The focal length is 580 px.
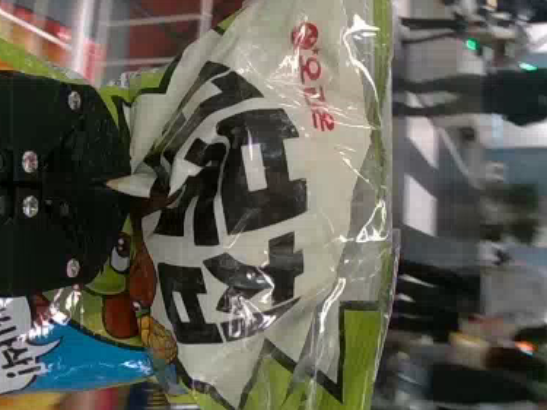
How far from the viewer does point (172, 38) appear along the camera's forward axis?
37.0 centimetres

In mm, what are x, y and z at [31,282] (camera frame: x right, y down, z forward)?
(-56, 18, 140)

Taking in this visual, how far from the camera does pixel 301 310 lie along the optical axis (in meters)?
0.167

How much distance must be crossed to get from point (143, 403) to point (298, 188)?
152mm

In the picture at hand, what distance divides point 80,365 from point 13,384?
0.021 metres

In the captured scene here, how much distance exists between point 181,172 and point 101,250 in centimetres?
3.1

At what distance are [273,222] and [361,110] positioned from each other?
0.044 meters

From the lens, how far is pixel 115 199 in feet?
0.569

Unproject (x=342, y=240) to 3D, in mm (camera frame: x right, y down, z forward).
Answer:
(20, 10, 168)

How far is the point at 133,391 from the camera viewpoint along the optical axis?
26.6 centimetres

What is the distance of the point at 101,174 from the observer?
0.165 metres

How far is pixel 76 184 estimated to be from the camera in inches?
6.14

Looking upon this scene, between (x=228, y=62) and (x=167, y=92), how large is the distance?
0.028 metres

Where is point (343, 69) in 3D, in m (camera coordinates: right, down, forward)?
(0.021, -0.042, 0.174)

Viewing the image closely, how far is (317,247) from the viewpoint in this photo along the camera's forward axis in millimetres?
166

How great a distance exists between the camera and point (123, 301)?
0.192 meters

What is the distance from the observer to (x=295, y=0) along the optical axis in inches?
6.93

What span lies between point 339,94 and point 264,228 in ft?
0.154
